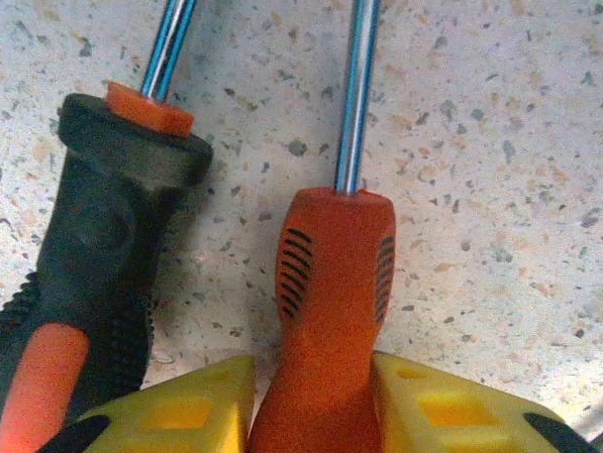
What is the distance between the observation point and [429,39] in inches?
2.79

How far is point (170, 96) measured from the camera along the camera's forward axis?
0.255 feet

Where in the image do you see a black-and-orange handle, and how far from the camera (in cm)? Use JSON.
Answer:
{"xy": [98, 237], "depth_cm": 6.7}

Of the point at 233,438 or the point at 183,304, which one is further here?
the point at 183,304

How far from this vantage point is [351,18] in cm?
7.1

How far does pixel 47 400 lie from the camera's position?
0.068 meters

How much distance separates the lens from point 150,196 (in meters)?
0.069

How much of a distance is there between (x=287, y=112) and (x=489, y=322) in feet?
0.212

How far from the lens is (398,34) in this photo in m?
0.071

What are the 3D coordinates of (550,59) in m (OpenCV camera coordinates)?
(0.046, -0.031, 0.070)

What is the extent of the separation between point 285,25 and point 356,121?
2.2 centimetres

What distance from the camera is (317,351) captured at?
0.232 feet

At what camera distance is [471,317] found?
0.087m

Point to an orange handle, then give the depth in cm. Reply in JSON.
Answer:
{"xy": [331, 286], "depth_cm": 6.9}

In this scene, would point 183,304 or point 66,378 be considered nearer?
point 66,378

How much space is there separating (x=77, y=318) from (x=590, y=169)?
0.334 feet

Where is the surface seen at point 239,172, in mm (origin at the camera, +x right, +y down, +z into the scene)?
(-13, -11, 81)
